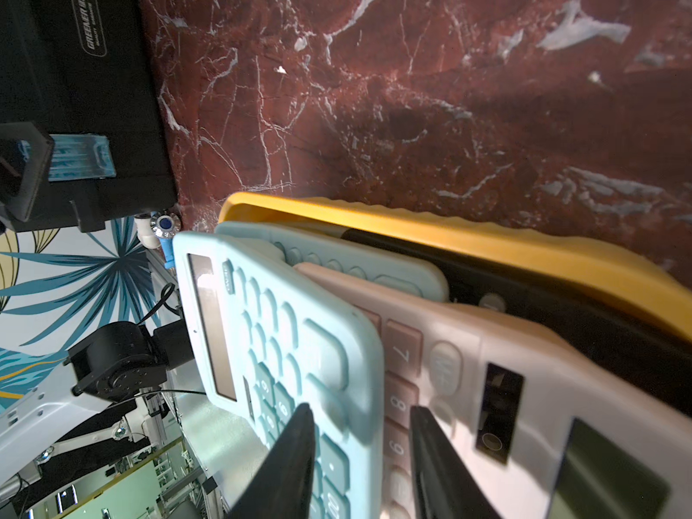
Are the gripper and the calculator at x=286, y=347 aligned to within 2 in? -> yes
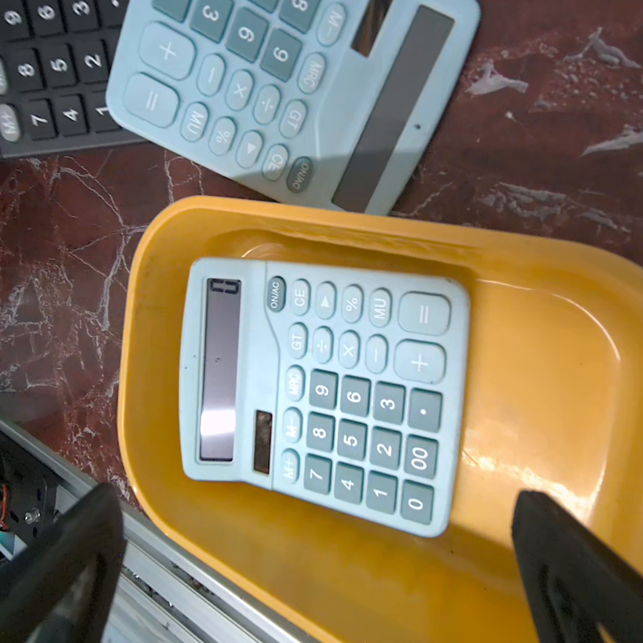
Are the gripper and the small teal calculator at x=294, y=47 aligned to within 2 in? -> no
